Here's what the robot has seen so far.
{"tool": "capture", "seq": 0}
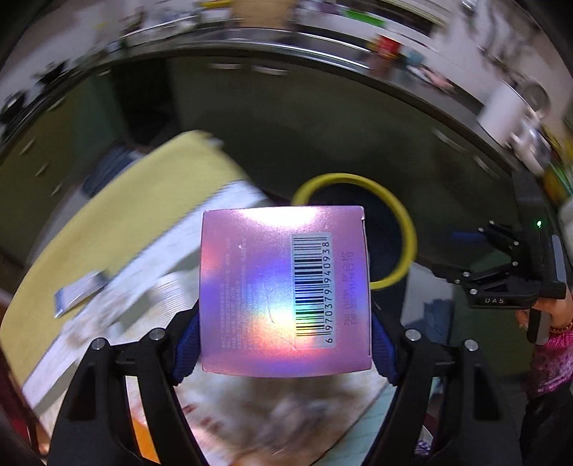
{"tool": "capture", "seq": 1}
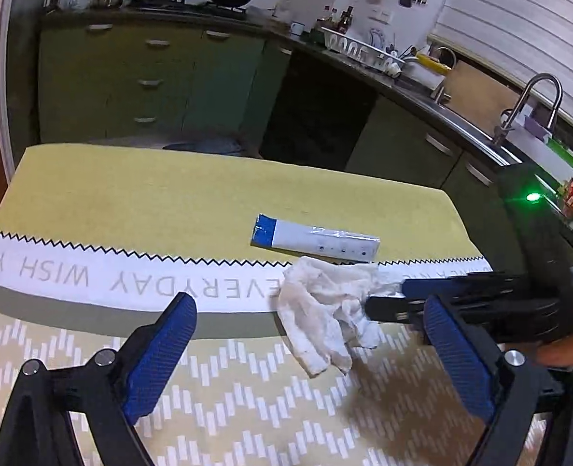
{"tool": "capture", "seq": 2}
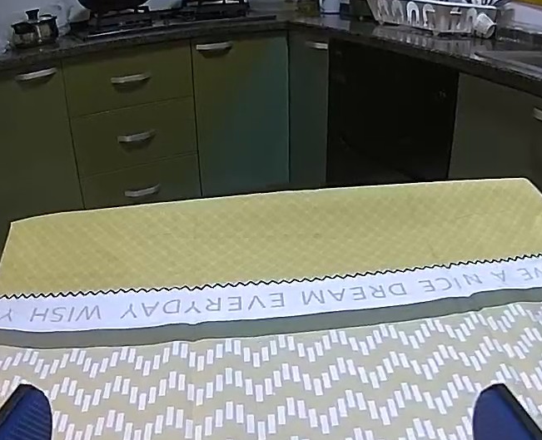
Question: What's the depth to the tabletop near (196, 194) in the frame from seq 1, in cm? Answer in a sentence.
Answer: It's roughly 28.9 centimetres from the lens.

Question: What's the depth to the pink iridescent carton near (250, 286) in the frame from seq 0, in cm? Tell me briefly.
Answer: Roughly 8.7 centimetres from the viewpoint.

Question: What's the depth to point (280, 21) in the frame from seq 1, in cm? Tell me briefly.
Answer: Approximately 179.7 centimetres.

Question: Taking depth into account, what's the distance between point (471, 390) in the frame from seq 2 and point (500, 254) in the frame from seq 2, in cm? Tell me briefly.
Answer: Looks like 20.5 centimetres.

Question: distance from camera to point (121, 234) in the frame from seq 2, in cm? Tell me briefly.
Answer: Depth: 51.4 centimetres.

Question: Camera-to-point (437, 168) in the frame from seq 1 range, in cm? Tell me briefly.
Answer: Approximately 89.5 centimetres.

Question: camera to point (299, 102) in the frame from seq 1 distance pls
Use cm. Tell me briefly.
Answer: Around 136.2 centimetres.

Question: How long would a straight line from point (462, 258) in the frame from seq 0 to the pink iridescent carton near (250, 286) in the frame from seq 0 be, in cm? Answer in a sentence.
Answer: It's about 127.8 centimetres.

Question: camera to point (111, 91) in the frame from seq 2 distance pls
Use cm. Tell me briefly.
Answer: 168.8 centimetres or so.

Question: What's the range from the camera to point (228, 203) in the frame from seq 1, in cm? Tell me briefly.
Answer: 29.7 centimetres, roughly.

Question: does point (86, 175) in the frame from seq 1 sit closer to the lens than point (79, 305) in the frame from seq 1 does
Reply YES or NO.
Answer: NO

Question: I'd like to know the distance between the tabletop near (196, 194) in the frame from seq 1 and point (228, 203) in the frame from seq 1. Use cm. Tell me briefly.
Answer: Just about 3.4 centimetres.

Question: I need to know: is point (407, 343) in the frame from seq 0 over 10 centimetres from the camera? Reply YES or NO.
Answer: NO

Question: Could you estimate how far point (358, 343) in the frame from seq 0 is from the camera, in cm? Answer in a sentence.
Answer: The depth is 7.9 centimetres.

